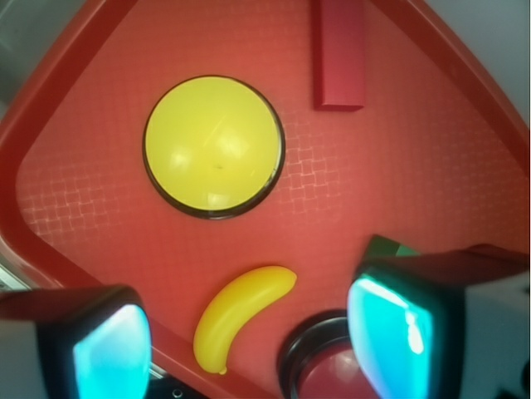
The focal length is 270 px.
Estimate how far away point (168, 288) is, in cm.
18.0
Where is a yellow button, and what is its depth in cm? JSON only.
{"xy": [214, 136], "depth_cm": 13.9}
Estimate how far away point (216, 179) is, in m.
0.143
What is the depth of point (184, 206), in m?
0.149
